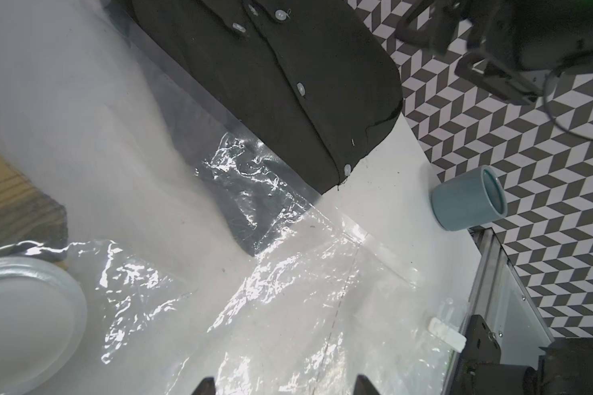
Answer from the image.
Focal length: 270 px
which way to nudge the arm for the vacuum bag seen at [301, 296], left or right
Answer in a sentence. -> Relative to my fingers, the vacuum bag seen at [301, 296] is on my right.
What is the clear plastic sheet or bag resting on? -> It is resting on a white tabletop.
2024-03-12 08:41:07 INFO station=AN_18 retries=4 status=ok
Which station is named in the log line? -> The station named in the log line is AN_18.
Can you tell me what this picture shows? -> A tilted view of a white table with a dark folded garment with buttons, a clear plastic bag, a round pale lid or dish and a blue-grey cup, beside a floor with a black, white and grey geometric pattern.
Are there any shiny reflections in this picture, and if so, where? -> Yes, bright glare on the clear plastic.
